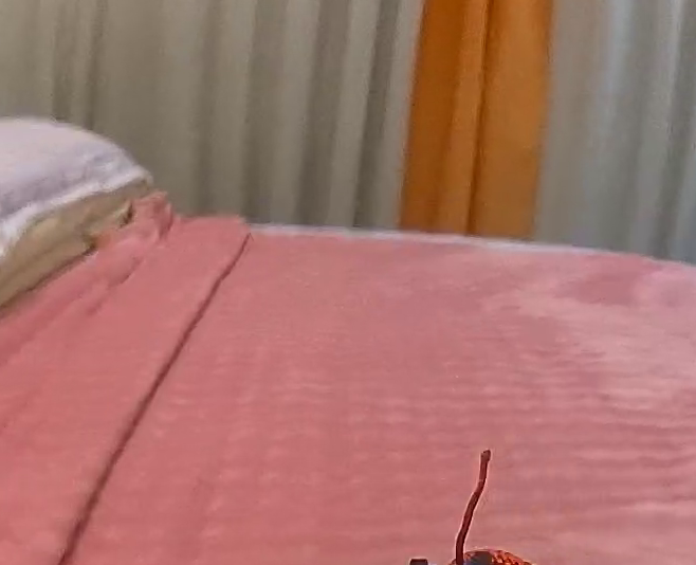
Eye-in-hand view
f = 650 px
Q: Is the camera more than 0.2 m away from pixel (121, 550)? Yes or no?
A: yes
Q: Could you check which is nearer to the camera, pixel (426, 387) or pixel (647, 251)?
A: pixel (426, 387)
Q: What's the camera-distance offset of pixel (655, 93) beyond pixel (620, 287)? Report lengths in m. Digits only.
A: 0.75
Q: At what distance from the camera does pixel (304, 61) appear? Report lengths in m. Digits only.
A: 1.83
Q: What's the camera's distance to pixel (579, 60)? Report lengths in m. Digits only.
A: 1.87
